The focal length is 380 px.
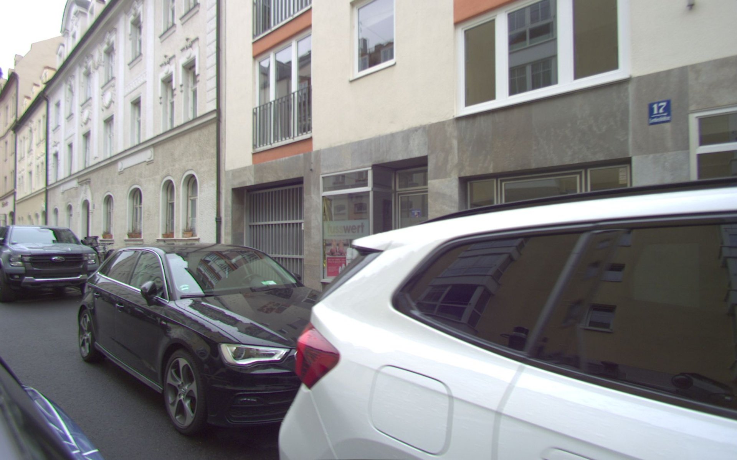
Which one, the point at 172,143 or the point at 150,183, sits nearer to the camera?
the point at 172,143

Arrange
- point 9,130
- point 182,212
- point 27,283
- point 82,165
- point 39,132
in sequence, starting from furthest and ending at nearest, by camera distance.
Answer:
point 9,130
point 39,132
point 82,165
point 182,212
point 27,283

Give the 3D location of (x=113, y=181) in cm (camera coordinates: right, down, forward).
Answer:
(-1078, -197, 1659)

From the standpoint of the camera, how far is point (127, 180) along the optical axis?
15.5 metres

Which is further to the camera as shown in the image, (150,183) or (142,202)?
(142,202)

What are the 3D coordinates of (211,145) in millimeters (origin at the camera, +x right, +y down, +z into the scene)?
(-4322, -2307, 10931)

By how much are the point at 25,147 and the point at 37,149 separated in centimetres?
554

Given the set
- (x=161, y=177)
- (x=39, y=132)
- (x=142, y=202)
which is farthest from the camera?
(x=39, y=132)

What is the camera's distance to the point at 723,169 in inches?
39.8

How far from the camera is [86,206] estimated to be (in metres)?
20.1

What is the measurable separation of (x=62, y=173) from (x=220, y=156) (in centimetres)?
1878

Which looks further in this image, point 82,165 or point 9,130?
point 9,130

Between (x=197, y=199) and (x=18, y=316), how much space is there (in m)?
5.57

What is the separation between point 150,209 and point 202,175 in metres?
4.03

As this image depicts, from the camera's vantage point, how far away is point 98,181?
1812cm

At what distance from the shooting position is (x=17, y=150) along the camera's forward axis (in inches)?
1373

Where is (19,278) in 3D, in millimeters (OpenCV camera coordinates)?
(-7776, 1106, 8662)

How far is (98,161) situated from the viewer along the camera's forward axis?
59.7ft

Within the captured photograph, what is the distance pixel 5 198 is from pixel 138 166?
36891mm

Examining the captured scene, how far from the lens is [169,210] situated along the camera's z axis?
13.4 meters

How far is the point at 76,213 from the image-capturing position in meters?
20.6

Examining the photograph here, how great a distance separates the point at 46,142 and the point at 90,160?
9.05 m

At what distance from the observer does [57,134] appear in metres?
24.2
